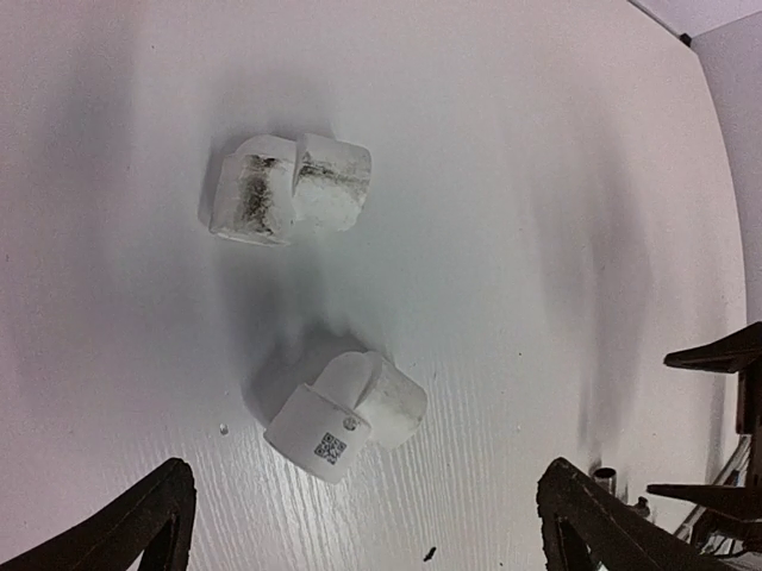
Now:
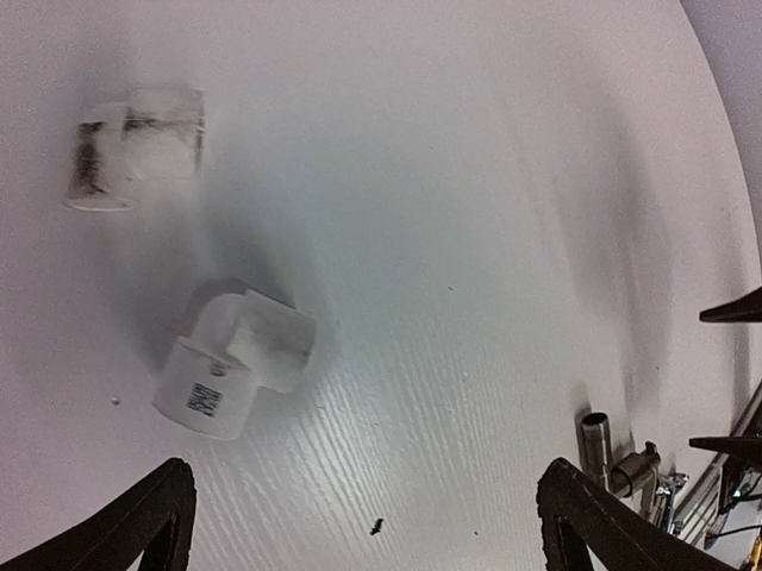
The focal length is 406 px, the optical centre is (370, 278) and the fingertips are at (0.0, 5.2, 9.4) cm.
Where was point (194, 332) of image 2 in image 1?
[318, 381]
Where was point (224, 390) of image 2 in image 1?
[349, 442]
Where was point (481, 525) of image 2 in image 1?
[506, 558]
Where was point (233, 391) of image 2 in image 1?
[355, 444]
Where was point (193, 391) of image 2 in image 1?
[323, 440]
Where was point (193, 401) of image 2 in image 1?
[321, 449]
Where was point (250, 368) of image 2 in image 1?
[370, 423]
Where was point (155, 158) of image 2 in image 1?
[325, 209]
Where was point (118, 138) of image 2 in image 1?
[289, 179]
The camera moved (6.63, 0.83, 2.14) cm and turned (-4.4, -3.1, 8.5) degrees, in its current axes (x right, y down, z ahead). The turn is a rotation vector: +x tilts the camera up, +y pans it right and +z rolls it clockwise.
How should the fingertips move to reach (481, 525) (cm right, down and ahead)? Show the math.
Match in image 1: (506, 558)
Lens distortion: too large to triangulate
Depth by eye ≈ 21.3 cm
Right of the camera ≈ 6.9 cm
Down from the camera ≈ 15.2 cm
Offset = (right, down, depth) − fingertips = (6.9, 15.2, 21.3) − (0.0, 5.2, 9.4) = (6.9, 10.0, 11.9) cm
Is that point where the fingertips would close? no
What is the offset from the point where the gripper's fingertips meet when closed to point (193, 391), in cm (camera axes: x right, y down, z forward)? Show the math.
Match in image 1: (323, 440)
Lens distortion: too large to triangulate
Depth by eye ≈ 14.0 cm
Right of the camera ≈ -6.7 cm
Down from the camera ≈ 4.3 cm
Offset = (right, down, depth) − fingertips = (-6.7, 4.3, 14.0) − (0.0, 5.2, 9.4) = (-6.7, -0.9, 4.6) cm
Is that point where the fingertips would close? no
